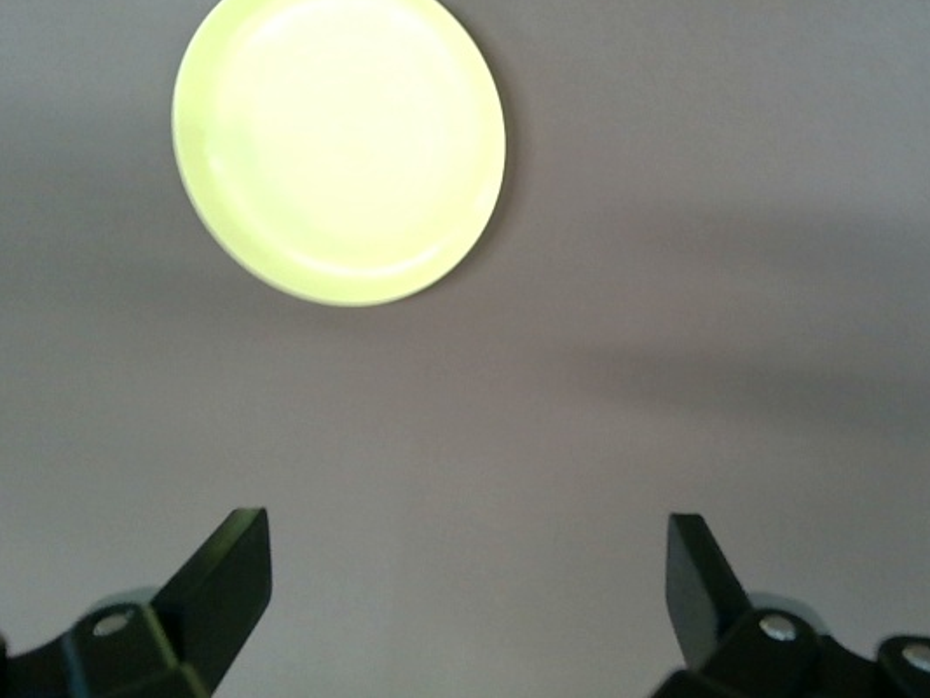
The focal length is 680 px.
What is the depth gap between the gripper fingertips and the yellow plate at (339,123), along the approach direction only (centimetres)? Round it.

23

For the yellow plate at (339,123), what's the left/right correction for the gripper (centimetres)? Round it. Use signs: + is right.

-9

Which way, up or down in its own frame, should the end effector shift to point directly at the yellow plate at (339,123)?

up

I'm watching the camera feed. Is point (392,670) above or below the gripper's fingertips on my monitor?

below

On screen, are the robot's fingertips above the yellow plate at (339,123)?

no

